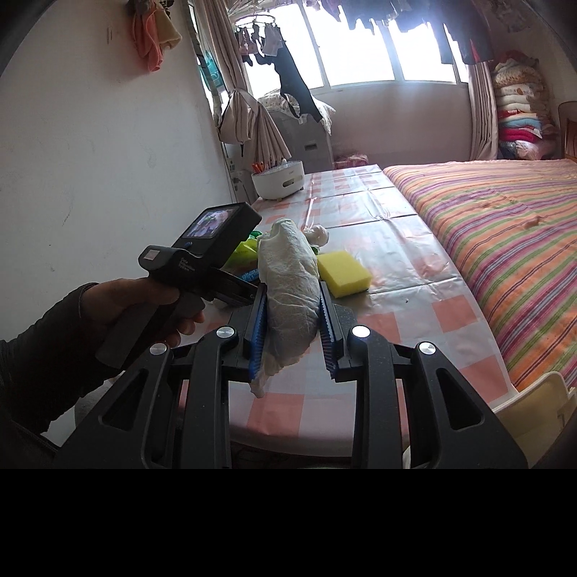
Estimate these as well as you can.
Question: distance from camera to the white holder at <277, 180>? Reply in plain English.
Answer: The white holder at <277, 180> lies at roughly 806 millimeters from the camera.

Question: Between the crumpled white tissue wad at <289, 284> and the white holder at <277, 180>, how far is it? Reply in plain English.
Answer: The distance of the white holder at <277, 180> from the crumpled white tissue wad at <289, 284> is about 735 millimeters.

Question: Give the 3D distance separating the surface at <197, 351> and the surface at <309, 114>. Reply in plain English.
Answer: The direct distance between the surface at <197, 351> and the surface at <309, 114> works out to 1509 millimeters.

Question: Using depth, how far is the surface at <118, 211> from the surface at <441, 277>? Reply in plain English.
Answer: The surface at <441, 277> lies at a distance from the surface at <118, 211> of about 717 millimeters.

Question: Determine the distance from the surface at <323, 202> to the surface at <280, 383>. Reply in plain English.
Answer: Going straight from the surface at <323, 202> to the surface at <280, 383> covers 584 millimeters.

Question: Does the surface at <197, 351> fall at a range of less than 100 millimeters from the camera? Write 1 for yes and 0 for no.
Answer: 1

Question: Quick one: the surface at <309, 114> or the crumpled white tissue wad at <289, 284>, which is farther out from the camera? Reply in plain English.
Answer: Comparing the surface at <309, 114> and the crumpled white tissue wad at <289, 284>, the more distant object is the surface at <309, 114>.

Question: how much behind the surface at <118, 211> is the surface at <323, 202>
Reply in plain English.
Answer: Along the optical axis, the surface at <323, 202> is offset behind the surface at <118, 211> by 260 millimeters.

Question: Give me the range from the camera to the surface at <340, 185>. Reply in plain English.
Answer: In camera coordinates, the surface at <340, 185> has a depth of 839 millimeters.

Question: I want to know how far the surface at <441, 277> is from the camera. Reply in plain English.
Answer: Looking through the camera, the surface at <441, 277> is about 283 millimeters away.

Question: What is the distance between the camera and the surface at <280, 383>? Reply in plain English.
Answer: The camera depth at the surface at <280, 383> is 211 millimeters.

